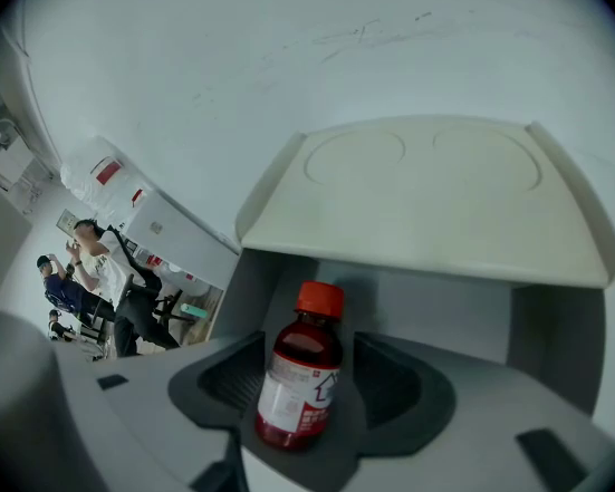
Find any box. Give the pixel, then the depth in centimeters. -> (457, 301), 8.8 cm
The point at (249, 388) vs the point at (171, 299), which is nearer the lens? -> the point at (249, 388)
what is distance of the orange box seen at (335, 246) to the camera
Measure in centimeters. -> I can't spot any orange box.
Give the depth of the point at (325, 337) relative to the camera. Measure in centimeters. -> 8.6 cm
